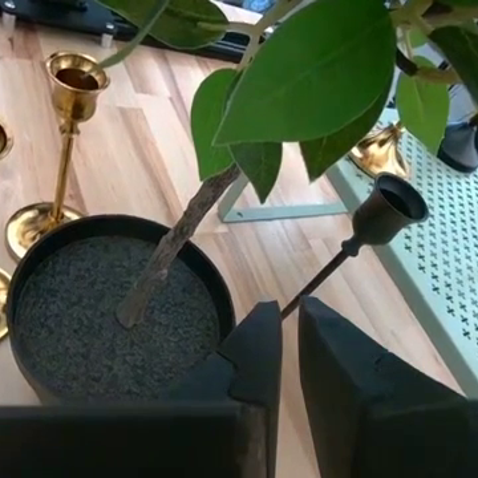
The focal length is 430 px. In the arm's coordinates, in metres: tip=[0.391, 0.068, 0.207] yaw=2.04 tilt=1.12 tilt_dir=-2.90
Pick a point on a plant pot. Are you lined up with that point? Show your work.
Plant pot: at (88, 360)
Where the gripper would land, going straight down: (292, 314)
Offset right in the image ≈ -0.038 m
Offset up in the image ≈ 0.037 m, after correcting for the viewing angle (in raw pixels, the point is below the landing spot)
Image right, in the arm's axes = (cos(yaw), sin(yaw)) = (cos(2.04), sin(2.04)) = (-0.452, 0.892)
Image up, in the arm's axes = (-sin(yaw), cos(yaw)) = (-0.892, -0.452)
Move = offset right * image right + offset up * image up = -0.038 * (-0.452, 0.892) + 0.037 * (-0.892, -0.452) = (-0.016, -0.051) m
New position = tip + move = (0.391, 0.068) + (-0.016, -0.051) = (0.375, 0.017) m
Distance to move = sqrt((-0.016)^2 + (-0.051)^2) = 0.053 m
Lined up (within 0.02 m)? 0.053 >= 0.02, so no
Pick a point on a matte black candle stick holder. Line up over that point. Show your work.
Matte black candle stick holder: at (392, 210)
Where the gripper would land, going straight down: (292, 314)
Offset right in the image ≈ 0.075 m
Offset up in the image ≈ 0.090 m
Image right, in the arm's axes = (cos(yaw), sin(yaw)) = (cos(2.04), sin(2.04)) = (-0.452, 0.892)
Image up, in the arm's axes = (-sin(yaw), cos(yaw)) = (-0.892, -0.452)
Move = offset right * image right + offset up * image up = 0.075 * (-0.452, 0.892) + 0.090 * (-0.892, -0.452) = (-0.114, 0.026) m
New position = tip + move = (0.391, 0.068) + (-0.114, 0.026) = (0.277, 0.094) m
Distance to move = sqrt((-0.114)^2 + 0.026^2) = 0.117 m
Lined up before moving (within 0.02 m)? 0.117 >= 0.02, so no
